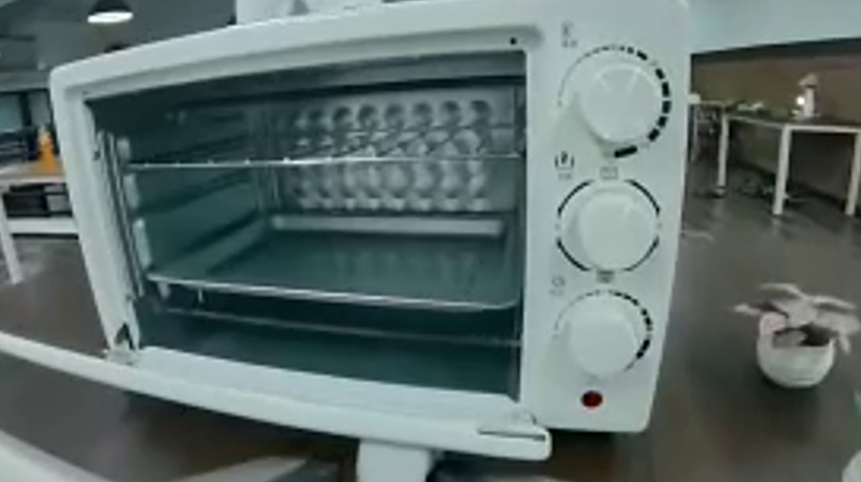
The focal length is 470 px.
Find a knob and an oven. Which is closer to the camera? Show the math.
Knob: pixel (610, 228), depth ≈ 22.4 cm
Oven: pixel (414, 212), depth ≈ 52.8 cm
Comparison: 22.4 < 52.8
Answer: knob
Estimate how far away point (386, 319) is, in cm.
36.9
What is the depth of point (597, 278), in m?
0.240
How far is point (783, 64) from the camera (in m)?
3.472
